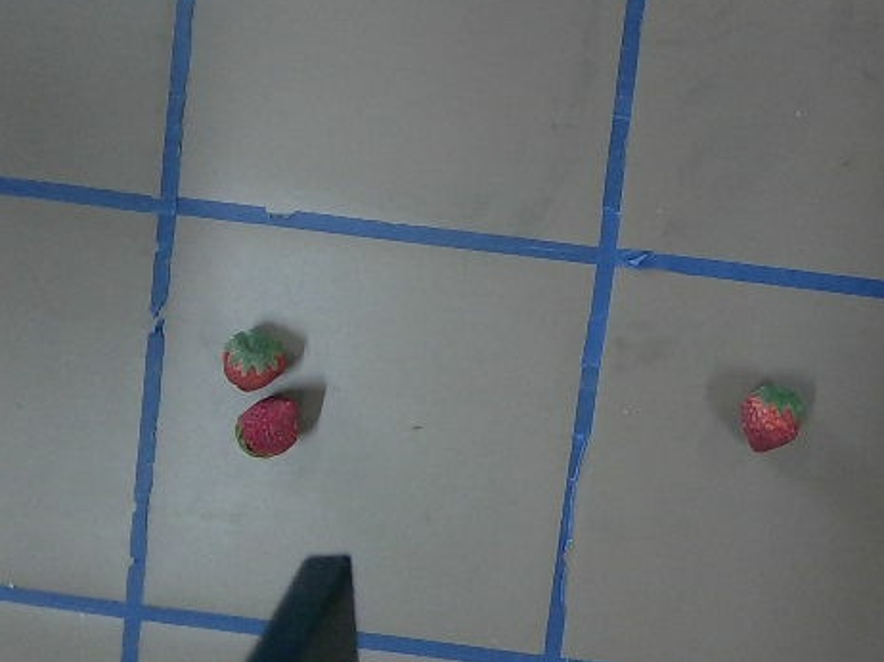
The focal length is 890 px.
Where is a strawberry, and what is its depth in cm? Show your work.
Position in the image: (253, 358)
Edges: (231, 338), (273, 380)
Apparent span = √((273 − 231)² + (380 − 338)²) = 59 px
Physical span ≈ 3.1 cm
Distance from the camera = focal length × physical span ÷ apparent span = 890 × 3.1 ÷ 59 = 46.8 cm
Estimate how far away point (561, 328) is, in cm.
49.1
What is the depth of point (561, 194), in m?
0.485
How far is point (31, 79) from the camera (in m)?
0.485
